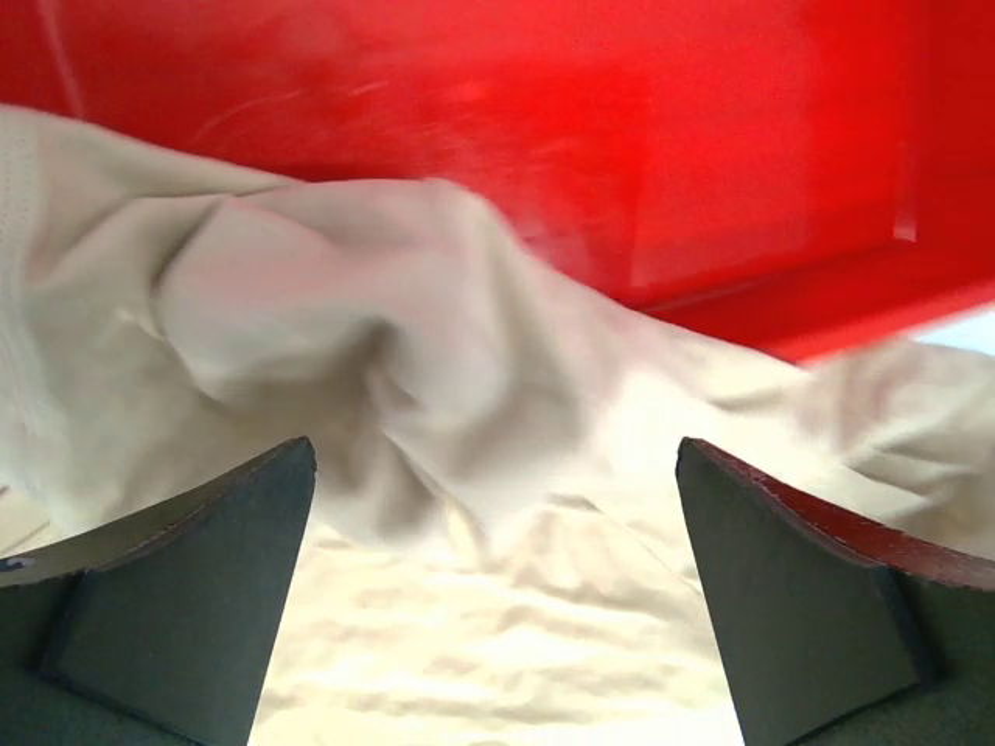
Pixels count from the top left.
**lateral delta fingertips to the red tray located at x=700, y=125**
right: 9.8 centimetres

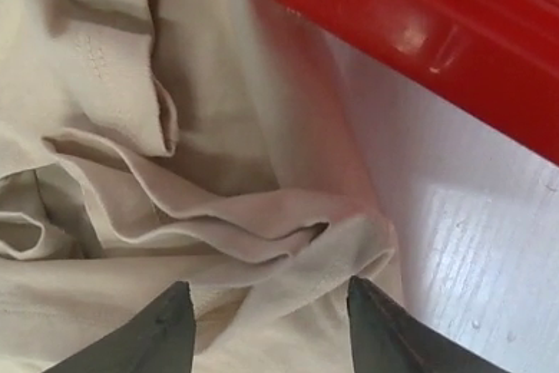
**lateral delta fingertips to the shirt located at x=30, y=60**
left: 8.4 centimetres

